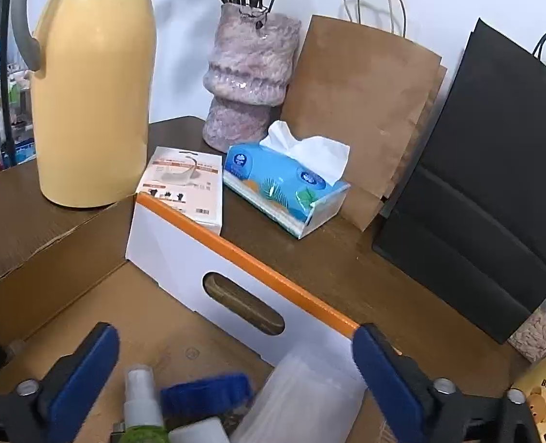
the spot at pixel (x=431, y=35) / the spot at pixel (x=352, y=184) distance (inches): 10.2
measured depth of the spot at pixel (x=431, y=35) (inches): 12.5
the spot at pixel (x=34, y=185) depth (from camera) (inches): 11.1
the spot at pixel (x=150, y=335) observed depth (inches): 7.6
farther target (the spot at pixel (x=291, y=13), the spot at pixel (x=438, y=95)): spot at pixel (x=291, y=13)
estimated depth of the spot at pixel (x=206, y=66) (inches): 21.6
